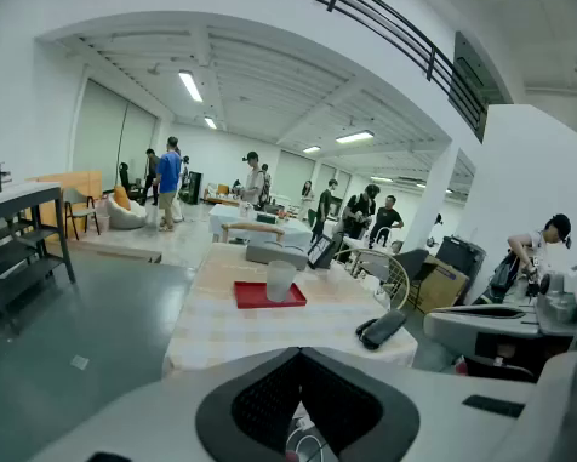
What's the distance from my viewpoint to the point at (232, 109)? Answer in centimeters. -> 401.8 cm
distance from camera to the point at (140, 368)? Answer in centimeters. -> 66.3 cm
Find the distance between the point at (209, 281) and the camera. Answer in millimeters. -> 486 mm
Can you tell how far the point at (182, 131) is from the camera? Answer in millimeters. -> 4840 mm
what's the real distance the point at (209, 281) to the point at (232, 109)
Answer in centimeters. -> 481.7 cm
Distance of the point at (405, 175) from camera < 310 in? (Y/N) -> Y
